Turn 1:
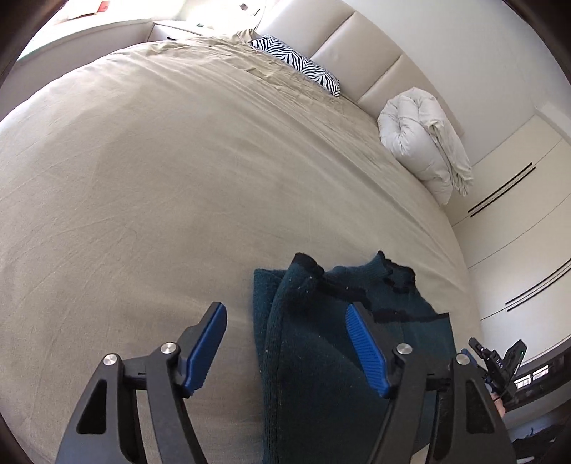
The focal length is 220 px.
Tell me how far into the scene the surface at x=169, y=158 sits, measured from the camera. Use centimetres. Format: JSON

{"result_cm": 19.0}

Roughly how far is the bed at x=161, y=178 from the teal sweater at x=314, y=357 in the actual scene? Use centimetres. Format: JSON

{"result_cm": 20.6}

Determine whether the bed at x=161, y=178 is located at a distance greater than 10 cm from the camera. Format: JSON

{"result": true}

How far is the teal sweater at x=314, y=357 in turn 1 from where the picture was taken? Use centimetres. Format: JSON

{"result_cm": 15.9}

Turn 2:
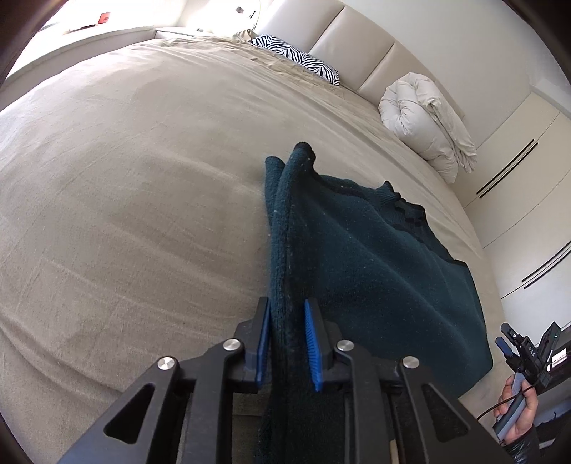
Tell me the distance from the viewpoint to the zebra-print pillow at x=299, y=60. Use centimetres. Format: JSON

{"result_cm": 96.0}

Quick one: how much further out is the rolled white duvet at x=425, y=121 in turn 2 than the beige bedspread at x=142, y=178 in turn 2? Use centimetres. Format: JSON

{"result_cm": 75.6}

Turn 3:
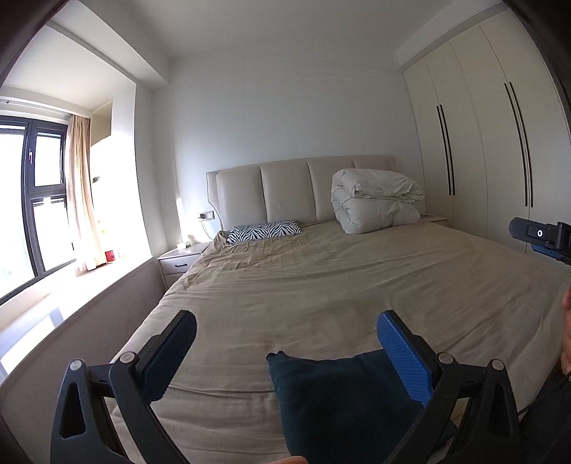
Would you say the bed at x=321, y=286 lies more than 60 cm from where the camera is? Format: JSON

{"result": true}

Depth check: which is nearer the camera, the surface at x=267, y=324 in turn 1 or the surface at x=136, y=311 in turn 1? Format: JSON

{"result": "surface at x=136, y=311 in turn 1"}

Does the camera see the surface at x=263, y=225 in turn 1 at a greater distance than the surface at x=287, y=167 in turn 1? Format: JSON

{"result": false}

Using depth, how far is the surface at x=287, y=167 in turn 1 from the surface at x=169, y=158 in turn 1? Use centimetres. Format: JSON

{"result_cm": 17.1}

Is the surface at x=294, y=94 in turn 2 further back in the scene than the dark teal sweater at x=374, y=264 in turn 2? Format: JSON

{"result": true}

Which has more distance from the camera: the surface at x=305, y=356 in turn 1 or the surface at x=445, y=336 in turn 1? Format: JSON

{"result": "surface at x=445, y=336 in turn 1"}

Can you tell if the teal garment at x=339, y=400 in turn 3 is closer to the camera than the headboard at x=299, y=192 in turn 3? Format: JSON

{"result": true}

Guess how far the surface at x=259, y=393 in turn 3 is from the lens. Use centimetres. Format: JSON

{"result_cm": 34.0}

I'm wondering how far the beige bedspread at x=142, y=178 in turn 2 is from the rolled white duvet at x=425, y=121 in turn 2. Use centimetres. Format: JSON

{"result_cm": 131.0}

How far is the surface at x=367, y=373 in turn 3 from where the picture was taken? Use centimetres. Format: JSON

{"result_cm": 35.0}

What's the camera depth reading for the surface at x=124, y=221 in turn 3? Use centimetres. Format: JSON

{"result_cm": 197.4}

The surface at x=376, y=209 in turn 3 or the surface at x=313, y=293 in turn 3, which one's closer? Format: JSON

{"result": "surface at x=313, y=293 in turn 3"}

